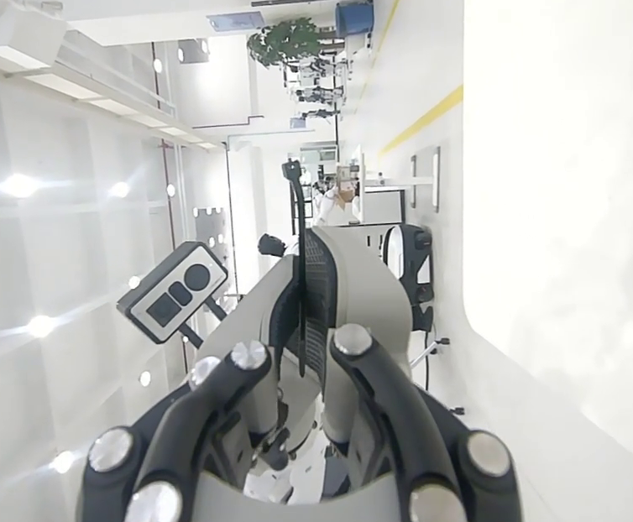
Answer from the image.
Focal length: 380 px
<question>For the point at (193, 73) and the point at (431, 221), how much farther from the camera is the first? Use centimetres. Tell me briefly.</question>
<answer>The gap is 400 cm.</answer>
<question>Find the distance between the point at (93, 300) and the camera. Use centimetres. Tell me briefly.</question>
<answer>I'd estimate 538 cm.</answer>
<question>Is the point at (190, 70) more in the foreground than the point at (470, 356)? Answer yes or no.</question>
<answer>No</answer>
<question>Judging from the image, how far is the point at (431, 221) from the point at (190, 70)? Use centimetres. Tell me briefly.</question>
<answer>~613 cm</answer>
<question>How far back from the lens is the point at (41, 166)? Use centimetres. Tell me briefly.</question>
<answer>Somewhere near 476 cm.</answer>
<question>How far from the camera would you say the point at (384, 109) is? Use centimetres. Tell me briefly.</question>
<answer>The camera is 415 cm from the point at (384, 109).</answer>
